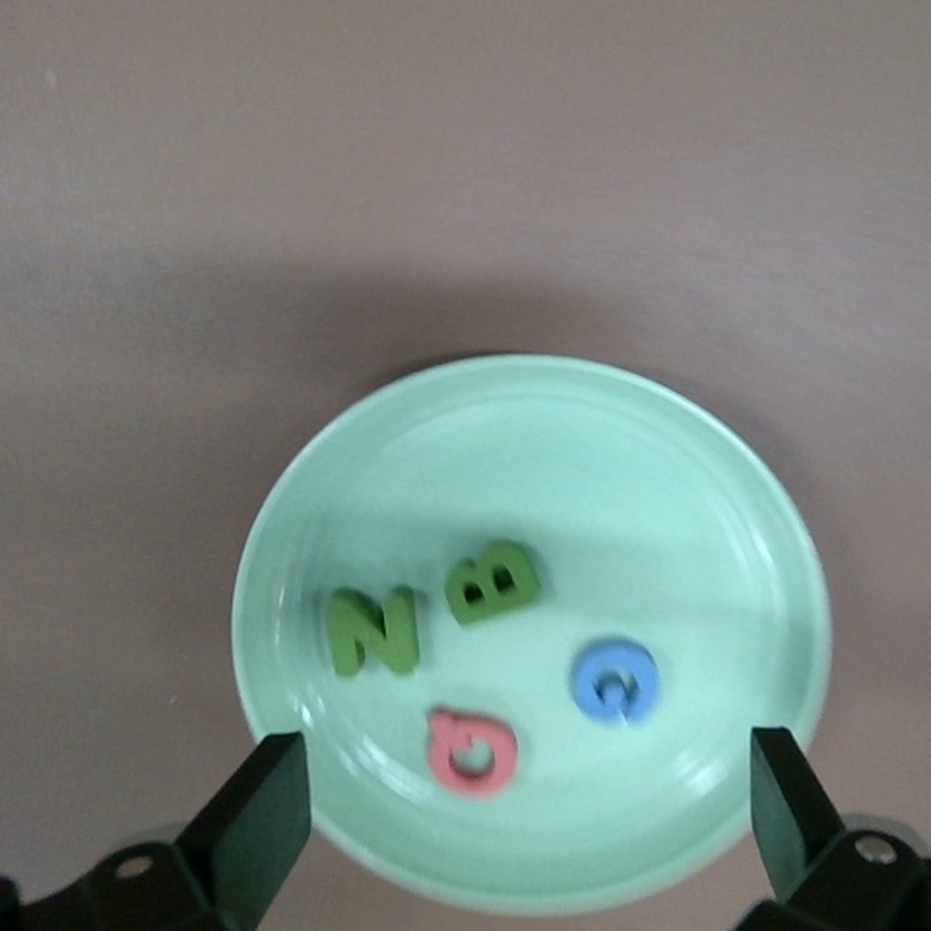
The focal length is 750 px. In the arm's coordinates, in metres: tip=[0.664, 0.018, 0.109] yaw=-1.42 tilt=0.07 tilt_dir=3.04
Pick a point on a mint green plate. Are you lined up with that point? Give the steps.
Mint green plate: pixel (666, 538)
Where the gripper would land: (550, 583)
Gap right in the picture ≈ 0.040 m
Gap up in the picture ≈ 0.016 m
Picture right, in the arm's axes = (cos(yaw), sin(yaw)) = (cos(-1.42), sin(-1.42)) = (0.150, -0.989)
Picture up, in the arm's axes = (-sin(yaw), cos(yaw)) = (0.989, 0.150)
Move = gap right × picture right + gap up × picture up = 0.040 × (0.150, -0.989) + 0.016 × (0.989, 0.150) = (0.022, -0.037) m
Target = tip + move = (0.664, 0.018) + (0.022, -0.037) = (0.686, -0.019) m
Length of the move = √(0.022² + (-0.037)²) = 0.043 m
Lined up (within 0.02 m)? 0.043 ≥ 0.02, so no
